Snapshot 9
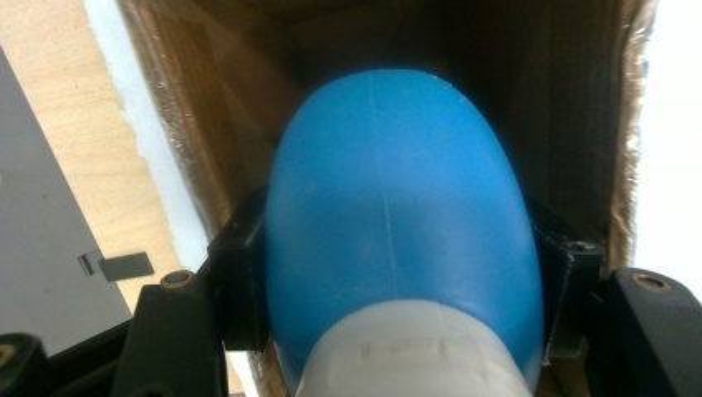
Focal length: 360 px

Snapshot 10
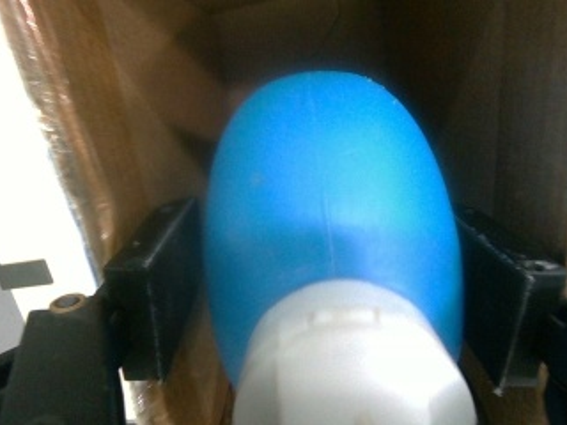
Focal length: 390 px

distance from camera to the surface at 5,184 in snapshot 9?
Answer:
40.6 in
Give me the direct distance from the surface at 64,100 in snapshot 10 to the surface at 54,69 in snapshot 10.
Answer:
0.2 in
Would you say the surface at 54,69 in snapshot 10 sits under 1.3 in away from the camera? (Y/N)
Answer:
N
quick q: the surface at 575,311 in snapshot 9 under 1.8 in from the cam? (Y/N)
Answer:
N
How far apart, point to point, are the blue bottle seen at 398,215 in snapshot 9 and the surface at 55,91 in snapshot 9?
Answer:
11.8 in
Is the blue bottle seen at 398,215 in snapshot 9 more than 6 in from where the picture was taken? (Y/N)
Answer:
N
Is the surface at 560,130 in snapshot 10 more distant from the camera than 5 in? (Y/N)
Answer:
N
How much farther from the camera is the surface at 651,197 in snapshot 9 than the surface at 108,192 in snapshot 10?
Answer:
6.3 in
